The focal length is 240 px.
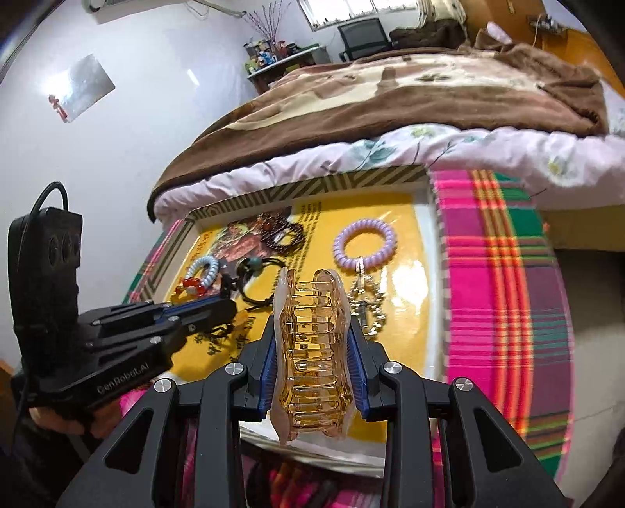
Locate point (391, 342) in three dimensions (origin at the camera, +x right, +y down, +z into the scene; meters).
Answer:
(0.053, 0.051, 0.144)

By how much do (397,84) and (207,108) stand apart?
1574mm

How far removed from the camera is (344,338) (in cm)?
10.1

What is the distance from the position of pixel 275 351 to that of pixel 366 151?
40.5 centimetres

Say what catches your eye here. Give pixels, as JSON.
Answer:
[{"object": "gold chain", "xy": [367, 301]}]

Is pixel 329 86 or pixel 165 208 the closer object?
pixel 165 208

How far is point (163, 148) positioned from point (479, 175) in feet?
5.56

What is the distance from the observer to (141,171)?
1138 mm

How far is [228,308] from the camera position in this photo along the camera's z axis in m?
0.17

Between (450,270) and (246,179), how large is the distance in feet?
1.62

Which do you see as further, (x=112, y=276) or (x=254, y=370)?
(x=112, y=276)

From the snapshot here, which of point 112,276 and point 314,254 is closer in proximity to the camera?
point 314,254

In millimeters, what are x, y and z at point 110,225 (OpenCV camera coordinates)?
(-1129, -209, 997)

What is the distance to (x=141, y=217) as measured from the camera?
1175mm

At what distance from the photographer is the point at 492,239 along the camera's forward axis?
6.01 inches

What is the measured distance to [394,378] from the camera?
0.07m

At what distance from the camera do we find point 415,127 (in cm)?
37.6

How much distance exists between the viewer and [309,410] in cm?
9.3
